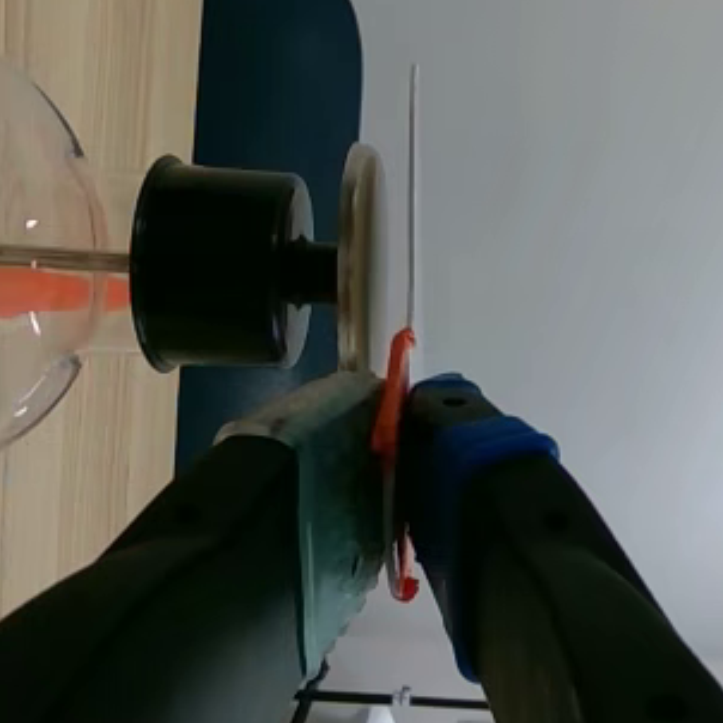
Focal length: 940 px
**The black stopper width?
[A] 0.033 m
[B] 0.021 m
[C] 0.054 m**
[A] 0.033 m

